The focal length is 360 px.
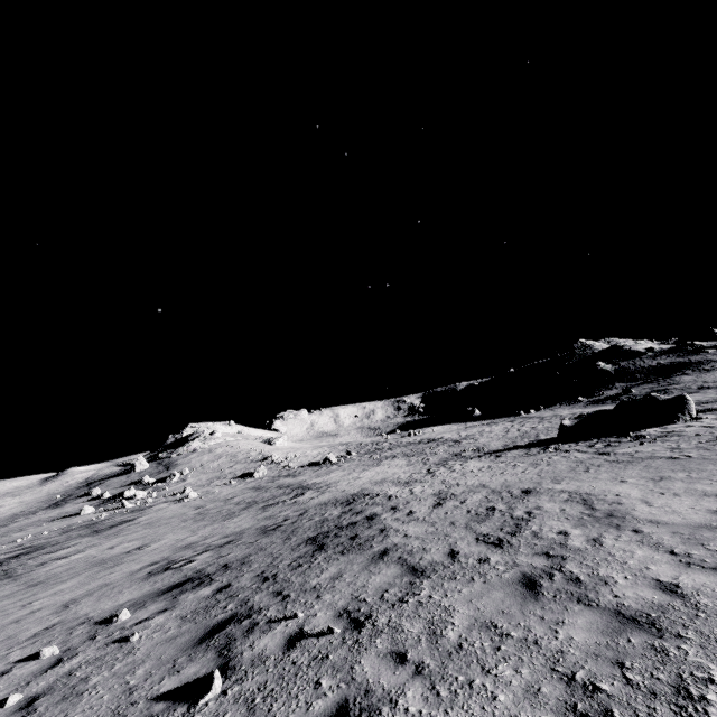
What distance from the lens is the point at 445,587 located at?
6766 millimetres

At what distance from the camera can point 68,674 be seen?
6.20 m

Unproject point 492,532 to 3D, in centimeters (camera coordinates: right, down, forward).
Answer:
(353, 460, 946)

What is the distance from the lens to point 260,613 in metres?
7.20

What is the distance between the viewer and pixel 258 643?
603 centimetres

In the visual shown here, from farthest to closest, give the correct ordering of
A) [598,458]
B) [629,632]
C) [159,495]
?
[159,495] > [598,458] > [629,632]

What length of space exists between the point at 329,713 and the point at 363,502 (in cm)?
1391

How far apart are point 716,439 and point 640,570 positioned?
15410 mm

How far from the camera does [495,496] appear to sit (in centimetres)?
1352

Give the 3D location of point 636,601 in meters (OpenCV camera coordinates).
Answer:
(4.00, 3.48, 5.14)

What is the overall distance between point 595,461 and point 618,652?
49.6 feet

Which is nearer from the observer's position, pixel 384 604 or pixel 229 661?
pixel 229 661

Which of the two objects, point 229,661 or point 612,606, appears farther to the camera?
point 229,661

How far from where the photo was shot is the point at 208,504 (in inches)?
1180

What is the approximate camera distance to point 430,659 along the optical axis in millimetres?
4734

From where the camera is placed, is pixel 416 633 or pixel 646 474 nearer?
pixel 416 633

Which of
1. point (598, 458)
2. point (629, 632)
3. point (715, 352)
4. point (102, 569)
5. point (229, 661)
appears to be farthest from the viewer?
point (715, 352)

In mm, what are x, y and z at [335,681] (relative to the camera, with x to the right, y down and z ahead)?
(-299, 4201, 4660)

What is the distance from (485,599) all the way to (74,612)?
1056cm

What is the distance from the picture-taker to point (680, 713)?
3271 mm

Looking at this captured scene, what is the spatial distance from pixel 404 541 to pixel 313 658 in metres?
5.26

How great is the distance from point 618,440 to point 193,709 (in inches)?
986

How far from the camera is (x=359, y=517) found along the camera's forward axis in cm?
1455
